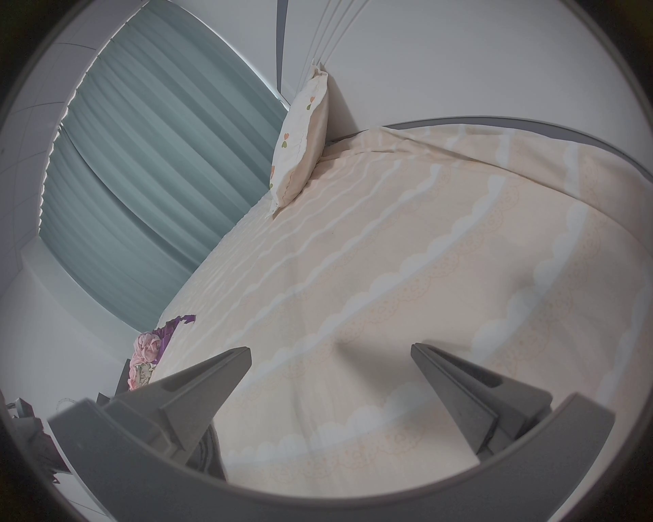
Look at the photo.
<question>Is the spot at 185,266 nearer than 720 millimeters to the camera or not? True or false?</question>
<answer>False</answer>
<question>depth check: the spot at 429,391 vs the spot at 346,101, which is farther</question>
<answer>spot at 346,101</answer>
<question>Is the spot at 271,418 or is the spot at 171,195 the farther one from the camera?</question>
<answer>spot at 171,195</answer>
